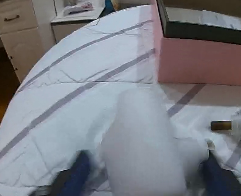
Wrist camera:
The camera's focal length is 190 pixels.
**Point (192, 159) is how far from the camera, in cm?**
In camera coordinates, point (192, 159) has a depth of 9.0 centimetres.

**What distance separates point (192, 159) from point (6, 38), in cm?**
Going straight from point (192, 159) to point (6, 38) covers 116.5 centimetres.

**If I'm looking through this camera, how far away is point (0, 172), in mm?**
Point (0, 172) is at a depth of 109 millimetres.

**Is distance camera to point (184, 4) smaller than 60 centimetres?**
yes

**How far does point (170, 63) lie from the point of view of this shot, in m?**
Point (170, 63) is at a depth of 0.154 metres.

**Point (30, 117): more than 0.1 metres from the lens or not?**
yes

